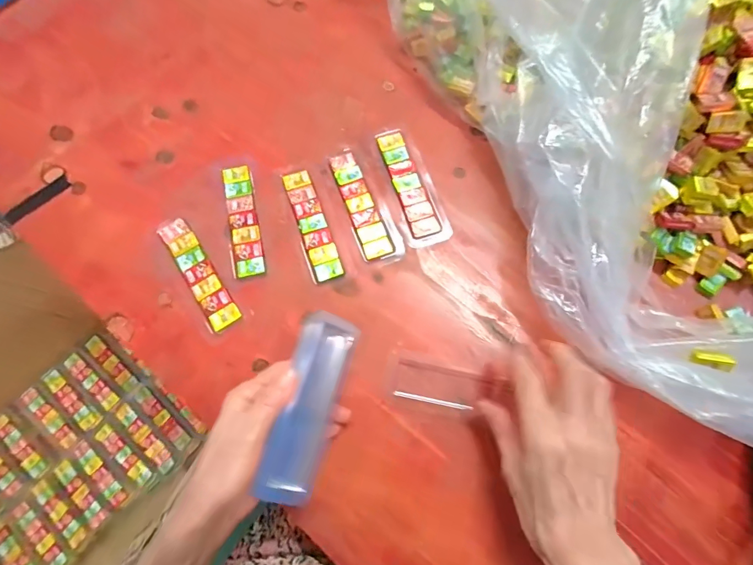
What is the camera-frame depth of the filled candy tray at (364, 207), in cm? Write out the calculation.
Edge pixels: (345, 149), (386, 260)
True size across the view ≈ 11.8 cm
Size in pixels = √((386 − 345)² + (260 − 149)²) = 118 px
Focal length ≈ 390 px
Depth = focal length × true size / size in pixels = 390 × 11.8 / 118 = 39.0 cm
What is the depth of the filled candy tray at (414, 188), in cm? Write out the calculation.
Edge pixels: (391, 129), (434, 244)
True size across the view ≈ 12.4 cm
Size in pixels = √((434 − 391)² + (244 − 129)²) = 123 px
Depth = focal length × true size / size in pixels = 390 × 12.4 / 123 = 39.3 cm
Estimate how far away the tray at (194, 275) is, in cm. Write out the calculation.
Edge pixels: (170, 220), (229, 327)
True size across the view ≈ 11.4 cm
Size in pixels = √((229 − 170)² + (327 − 220)²) = 122 px
Depth = focal length × true size / size in pixels = 390 × 11.4 / 122 = 36.4 cm
